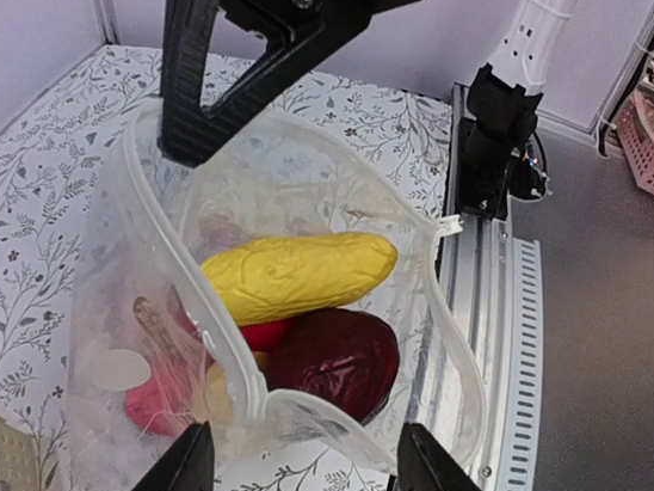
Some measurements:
### Would you say point (x=53, y=269) sits under 70 cm away from the camera? Answer yes or no.
Yes

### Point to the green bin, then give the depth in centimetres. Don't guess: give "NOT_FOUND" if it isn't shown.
NOT_FOUND

### Estimate the distance from the camera to point (x=24, y=231). Measure in centimetres.
41.2

### Can you see a dark maroon fruit? Answer yes or no.
Yes

### How far is the yellow fruit @ (x=292, y=274) located from point (x=547, y=360) in centimetres? Don't guess: give "NOT_FOUND" if it isn't shown.
32.0

